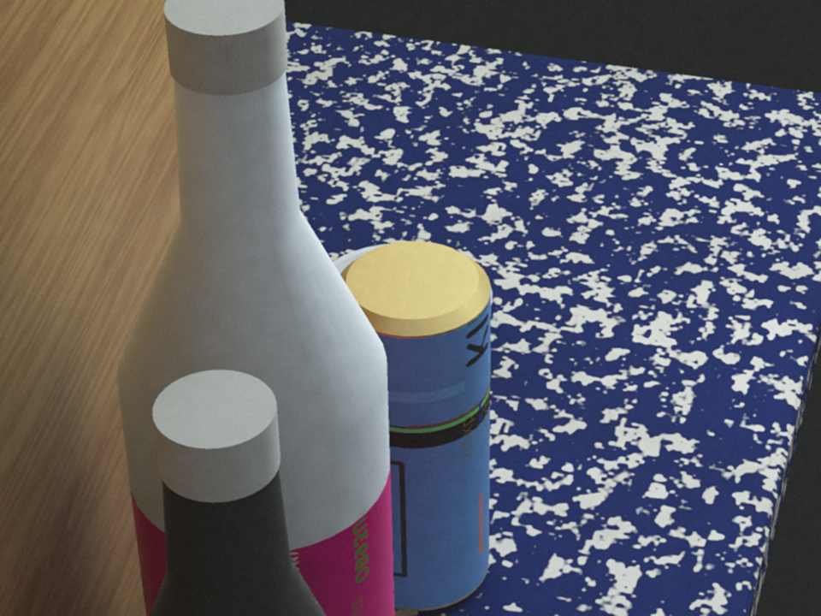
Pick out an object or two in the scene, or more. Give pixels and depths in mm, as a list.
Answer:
- can [433, 413]: 727 mm

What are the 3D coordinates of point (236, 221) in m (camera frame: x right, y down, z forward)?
(-0.045, -0.022, 0.555)

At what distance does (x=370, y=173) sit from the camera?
1.023m

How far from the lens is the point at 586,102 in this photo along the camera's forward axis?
1072mm

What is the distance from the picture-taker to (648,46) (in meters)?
2.325

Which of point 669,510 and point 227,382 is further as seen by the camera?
point 669,510

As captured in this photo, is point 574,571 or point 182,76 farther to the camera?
point 574,571

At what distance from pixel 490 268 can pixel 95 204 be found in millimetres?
351

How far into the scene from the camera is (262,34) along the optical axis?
52.8 cm

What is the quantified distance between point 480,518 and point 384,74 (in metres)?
0.380

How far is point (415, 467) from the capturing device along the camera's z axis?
74.0cm

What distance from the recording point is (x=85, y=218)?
2.053 ft

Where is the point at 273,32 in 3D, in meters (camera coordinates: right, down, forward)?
(-0.034, -0.068, 0.530)

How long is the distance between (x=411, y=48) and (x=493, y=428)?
310mm

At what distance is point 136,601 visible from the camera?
0.719 meters

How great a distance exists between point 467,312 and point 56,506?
0.531ft

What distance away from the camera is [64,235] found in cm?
60.7

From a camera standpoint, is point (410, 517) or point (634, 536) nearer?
point (410, 517)
